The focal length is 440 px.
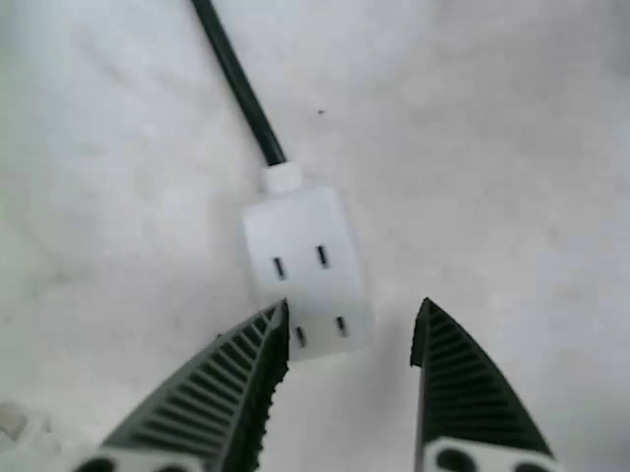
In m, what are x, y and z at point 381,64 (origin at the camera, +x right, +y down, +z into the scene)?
(0.019, -0.050, 0.129)

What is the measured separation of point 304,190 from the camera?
14.0 centimetres

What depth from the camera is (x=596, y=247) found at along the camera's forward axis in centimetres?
14.8

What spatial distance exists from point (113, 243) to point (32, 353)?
2.33 inches

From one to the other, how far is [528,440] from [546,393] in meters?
0.106

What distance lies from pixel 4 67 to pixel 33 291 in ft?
0.245

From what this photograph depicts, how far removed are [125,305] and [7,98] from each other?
0.246 ft

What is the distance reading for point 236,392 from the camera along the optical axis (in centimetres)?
9.4

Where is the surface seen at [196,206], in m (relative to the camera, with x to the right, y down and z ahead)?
(-0.039, -0.010, 0.145)

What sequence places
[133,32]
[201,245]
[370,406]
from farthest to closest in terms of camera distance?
[370,406]
[201,245]
[133,32]

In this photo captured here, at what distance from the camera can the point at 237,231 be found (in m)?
0.148

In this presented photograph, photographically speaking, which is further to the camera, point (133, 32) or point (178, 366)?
point (178, 366)

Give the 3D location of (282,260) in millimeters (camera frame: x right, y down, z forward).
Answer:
(-11, 7, 148)

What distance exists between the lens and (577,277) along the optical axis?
0.152m

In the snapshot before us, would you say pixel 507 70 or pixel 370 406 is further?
pixel 370 406

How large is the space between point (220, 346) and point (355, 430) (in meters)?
0.095

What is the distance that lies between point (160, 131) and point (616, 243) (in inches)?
5.96

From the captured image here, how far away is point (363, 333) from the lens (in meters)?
0.158

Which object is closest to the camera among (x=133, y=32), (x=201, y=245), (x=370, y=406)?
(x=133, y=32)

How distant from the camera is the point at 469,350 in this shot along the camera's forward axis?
10.3cm

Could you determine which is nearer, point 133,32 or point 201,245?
point 133,32

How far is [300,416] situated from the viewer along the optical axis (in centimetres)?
17.6

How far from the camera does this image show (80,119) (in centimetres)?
13.6
